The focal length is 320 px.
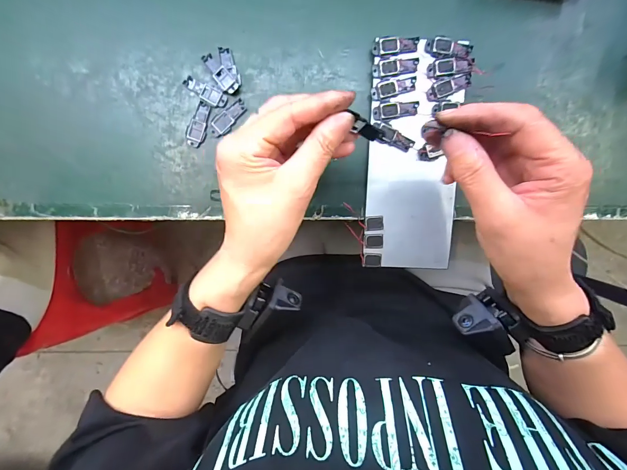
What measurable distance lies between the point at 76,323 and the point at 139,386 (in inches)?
22.31

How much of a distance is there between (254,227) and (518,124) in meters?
0.163

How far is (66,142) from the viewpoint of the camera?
11.40 inches

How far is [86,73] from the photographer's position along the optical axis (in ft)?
0.930

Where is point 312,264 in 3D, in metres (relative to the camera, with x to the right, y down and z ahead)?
(-0.002, 0.039, 0.424)

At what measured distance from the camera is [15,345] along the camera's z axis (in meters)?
0.541

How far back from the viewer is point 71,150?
29.1cm

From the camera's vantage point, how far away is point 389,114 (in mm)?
282

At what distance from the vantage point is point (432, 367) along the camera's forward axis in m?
0.254

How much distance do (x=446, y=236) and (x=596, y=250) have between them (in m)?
1.069

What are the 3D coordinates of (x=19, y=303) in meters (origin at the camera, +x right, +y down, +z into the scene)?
(-0.475, 0.111, 0.520)

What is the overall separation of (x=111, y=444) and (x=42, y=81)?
1.014ft

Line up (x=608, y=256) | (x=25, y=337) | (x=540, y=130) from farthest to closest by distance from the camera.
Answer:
1. (x=608, y=256)
2. (x=25, y=337)
3. (x=540, y=130)

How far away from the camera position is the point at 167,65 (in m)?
0.286

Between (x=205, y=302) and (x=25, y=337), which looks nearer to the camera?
(x=205, y=302)

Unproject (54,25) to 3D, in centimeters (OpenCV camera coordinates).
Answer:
(-22.6, -18.4, 28.1)

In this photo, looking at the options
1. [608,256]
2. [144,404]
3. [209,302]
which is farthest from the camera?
[608,256]

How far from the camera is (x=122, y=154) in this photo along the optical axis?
0.970ft

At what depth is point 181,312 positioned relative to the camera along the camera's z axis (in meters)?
0.238

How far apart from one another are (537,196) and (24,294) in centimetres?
70.1

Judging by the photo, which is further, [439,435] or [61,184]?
[61,184]

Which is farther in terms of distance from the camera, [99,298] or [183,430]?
[99,298]

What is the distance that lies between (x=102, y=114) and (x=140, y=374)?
0.764 ft
